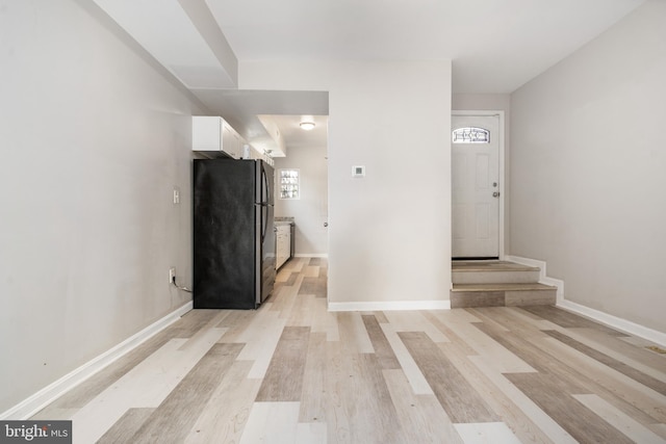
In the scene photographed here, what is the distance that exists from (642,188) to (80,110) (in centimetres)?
392

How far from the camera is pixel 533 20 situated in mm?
2498

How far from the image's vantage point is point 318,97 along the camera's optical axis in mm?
3275

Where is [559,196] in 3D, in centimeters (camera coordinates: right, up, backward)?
(237, 27, -323)

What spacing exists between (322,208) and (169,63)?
16.5ft

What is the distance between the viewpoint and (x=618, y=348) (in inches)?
85.4

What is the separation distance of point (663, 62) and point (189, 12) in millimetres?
3355

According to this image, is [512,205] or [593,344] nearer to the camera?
[593,344]

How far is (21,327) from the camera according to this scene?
1399 mm

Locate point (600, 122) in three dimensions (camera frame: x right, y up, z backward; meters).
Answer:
(2.39, 0.89, -2.75)

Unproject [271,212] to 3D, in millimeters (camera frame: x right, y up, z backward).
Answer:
(-764, 116, -3805)

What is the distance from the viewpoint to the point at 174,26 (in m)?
2.05

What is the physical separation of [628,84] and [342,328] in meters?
3.09

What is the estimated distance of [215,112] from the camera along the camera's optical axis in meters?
3.78

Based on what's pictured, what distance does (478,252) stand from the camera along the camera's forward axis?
4.20m

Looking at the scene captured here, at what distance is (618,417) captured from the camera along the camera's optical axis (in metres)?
1.40

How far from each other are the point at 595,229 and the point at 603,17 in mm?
1766

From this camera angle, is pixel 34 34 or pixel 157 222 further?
pixel 157 222

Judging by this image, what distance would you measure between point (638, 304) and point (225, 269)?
3617 millimetres

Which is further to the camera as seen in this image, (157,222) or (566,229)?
(566,229)

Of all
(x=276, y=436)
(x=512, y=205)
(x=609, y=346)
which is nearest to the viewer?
(x=276, y=436)

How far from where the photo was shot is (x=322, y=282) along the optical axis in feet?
15.0

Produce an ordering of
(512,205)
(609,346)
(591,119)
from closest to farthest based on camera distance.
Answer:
(609,346) → (591,119) → (512,205)
